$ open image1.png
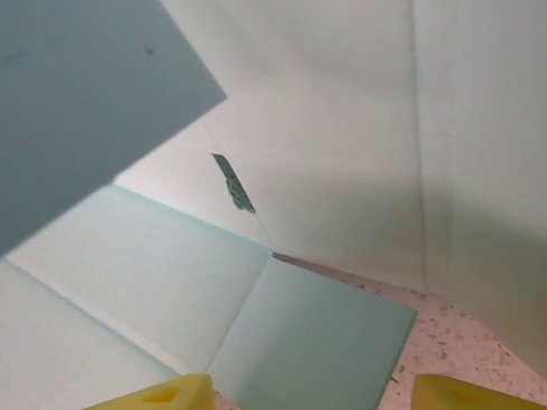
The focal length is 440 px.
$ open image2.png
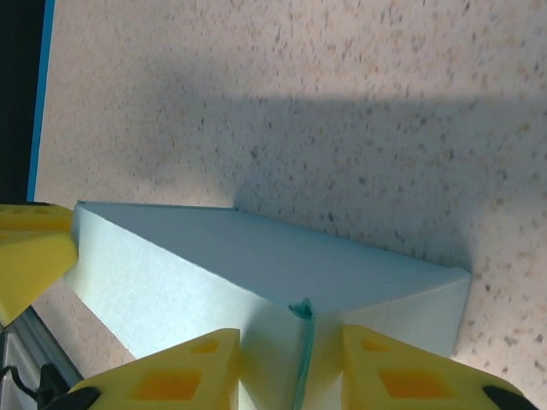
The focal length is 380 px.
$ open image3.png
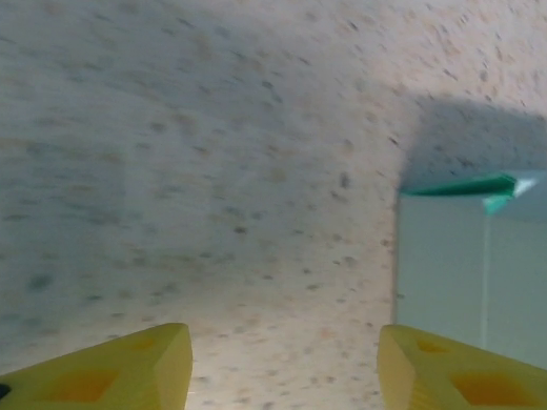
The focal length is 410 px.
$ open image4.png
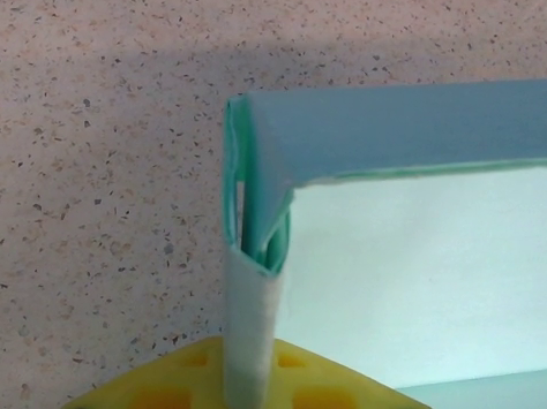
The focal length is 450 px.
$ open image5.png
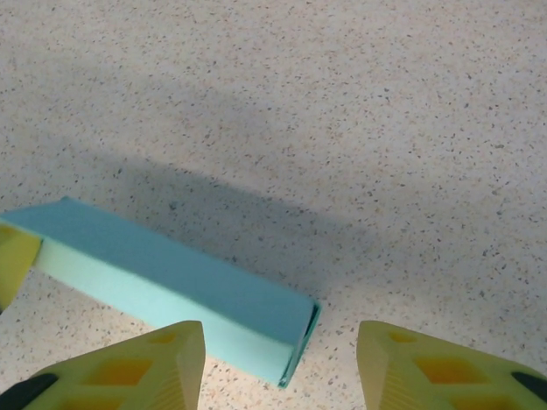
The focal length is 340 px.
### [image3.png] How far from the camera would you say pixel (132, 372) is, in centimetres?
6.9

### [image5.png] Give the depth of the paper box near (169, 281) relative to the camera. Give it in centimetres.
16.0

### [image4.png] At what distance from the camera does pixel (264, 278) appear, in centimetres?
5.6

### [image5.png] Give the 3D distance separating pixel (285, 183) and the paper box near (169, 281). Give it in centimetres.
15.6

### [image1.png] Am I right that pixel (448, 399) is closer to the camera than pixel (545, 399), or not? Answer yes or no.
Yes

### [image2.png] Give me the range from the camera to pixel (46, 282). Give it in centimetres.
16.5

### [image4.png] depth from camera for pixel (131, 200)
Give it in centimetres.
20.3

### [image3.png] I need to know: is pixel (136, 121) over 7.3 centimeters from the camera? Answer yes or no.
Yes

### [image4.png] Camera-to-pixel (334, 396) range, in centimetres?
7.1

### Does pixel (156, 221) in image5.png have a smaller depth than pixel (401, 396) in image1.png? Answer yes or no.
No

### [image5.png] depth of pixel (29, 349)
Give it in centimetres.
26.4

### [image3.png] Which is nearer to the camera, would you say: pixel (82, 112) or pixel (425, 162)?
pixel (82, 112)

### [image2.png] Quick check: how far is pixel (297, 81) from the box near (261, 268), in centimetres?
14.4

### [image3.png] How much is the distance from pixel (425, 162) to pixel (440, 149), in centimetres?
1.0

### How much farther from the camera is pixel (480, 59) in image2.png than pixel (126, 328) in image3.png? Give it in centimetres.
4.5

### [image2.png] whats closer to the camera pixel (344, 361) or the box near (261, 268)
pixel (344, 361)

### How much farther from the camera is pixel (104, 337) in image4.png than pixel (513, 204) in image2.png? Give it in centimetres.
3.4

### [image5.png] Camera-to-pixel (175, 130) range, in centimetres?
32.2

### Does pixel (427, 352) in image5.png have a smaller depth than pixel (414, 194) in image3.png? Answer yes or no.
Yes

